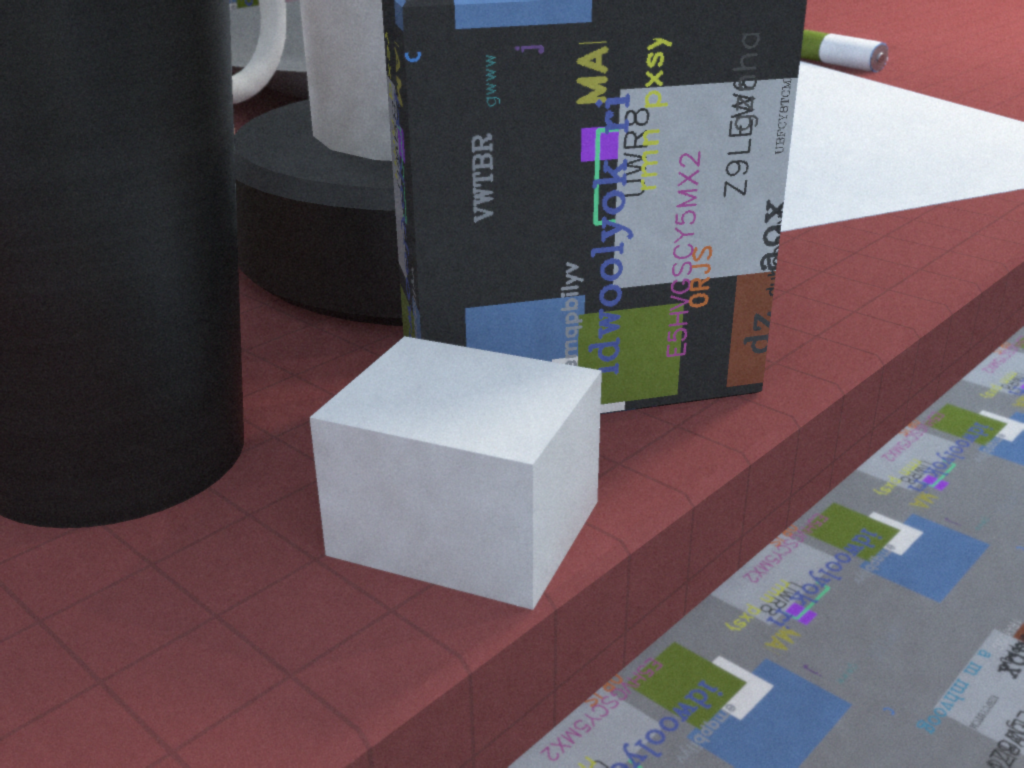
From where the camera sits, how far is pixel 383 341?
9.83 inches

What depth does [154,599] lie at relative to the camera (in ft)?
0.545

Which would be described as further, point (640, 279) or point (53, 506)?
point (640, 279)

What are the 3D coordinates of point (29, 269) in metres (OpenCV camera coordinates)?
(-0.072, -0.017, 0.156)

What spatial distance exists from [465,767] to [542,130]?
108 millimetres

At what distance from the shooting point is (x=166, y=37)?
15.2 cm

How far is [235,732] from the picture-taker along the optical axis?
0.141 metres

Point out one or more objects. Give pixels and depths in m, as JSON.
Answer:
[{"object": "block", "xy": [460, 467], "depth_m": 0.156}]

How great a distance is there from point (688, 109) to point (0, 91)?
0.114 m

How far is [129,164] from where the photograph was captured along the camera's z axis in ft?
0.510

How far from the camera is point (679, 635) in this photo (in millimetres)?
1262

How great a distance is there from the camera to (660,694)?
3.859ft

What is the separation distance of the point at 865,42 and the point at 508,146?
1.306ft

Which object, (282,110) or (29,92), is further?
(282,110)

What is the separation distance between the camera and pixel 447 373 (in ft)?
0.577

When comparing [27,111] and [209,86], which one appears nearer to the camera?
[27,111]

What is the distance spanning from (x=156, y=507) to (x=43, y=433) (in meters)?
0.024

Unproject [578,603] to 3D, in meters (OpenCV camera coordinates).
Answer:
(0.011, 0.036, 0.170)
